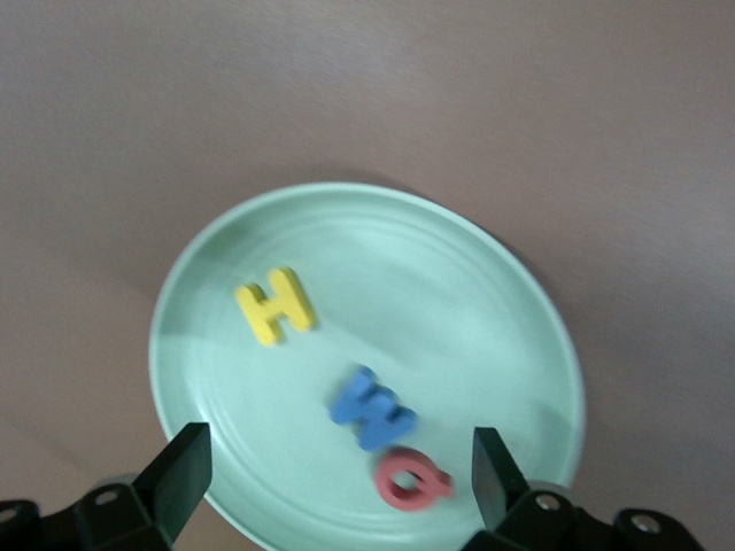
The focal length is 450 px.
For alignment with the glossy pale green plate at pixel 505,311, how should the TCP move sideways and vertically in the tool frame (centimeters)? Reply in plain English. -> 6.8 centimeters right and 4.6 centimeters up, then it's aligned.
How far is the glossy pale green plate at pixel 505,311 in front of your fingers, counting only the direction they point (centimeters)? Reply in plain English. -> Roughly 3.1 centimeters.
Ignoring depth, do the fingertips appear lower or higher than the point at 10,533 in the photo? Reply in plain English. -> In the photo, the fingertips appear higher than the point at 10,533.
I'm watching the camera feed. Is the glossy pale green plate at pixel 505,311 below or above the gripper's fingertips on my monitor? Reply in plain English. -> In the frame, the glossy pale green plate at pixel 505,311 is above the gripper's fingertips.
